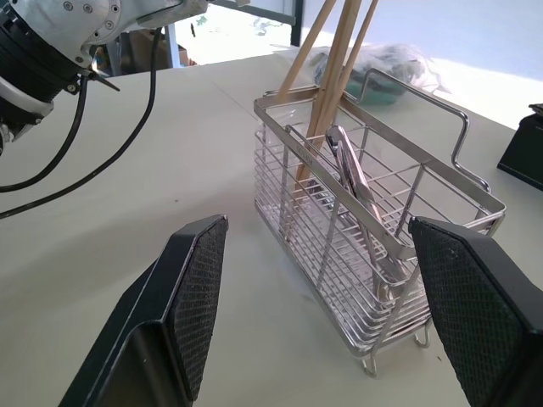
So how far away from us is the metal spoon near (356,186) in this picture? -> roughly 231 mm
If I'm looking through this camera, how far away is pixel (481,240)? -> roughly 74 mm
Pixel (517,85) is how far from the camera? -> roughly 695 mm
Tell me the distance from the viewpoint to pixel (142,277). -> roughly 67 mm
